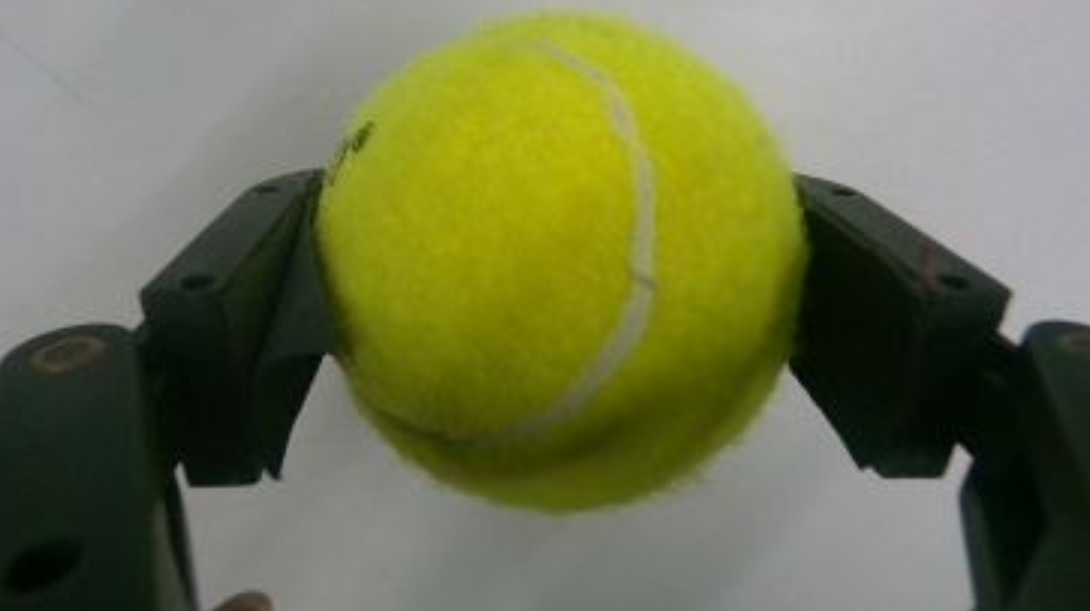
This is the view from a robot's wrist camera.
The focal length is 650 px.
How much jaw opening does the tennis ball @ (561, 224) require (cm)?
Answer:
6.6 cm
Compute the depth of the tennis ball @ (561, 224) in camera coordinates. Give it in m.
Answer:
0.078 m
